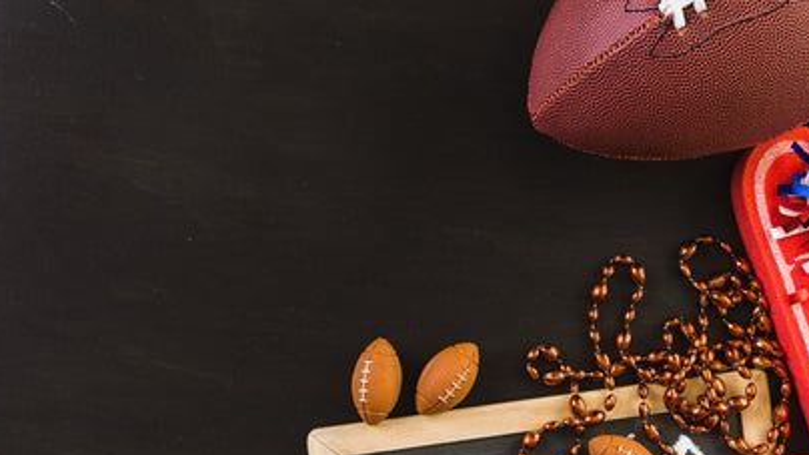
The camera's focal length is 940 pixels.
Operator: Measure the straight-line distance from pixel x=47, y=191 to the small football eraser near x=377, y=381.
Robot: 264 millimetres.
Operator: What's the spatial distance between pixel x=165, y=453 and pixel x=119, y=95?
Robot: 248 millimetres.
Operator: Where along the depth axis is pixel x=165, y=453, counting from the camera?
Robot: 633 millimetres.
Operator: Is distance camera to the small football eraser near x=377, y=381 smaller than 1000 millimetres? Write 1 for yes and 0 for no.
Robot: 1
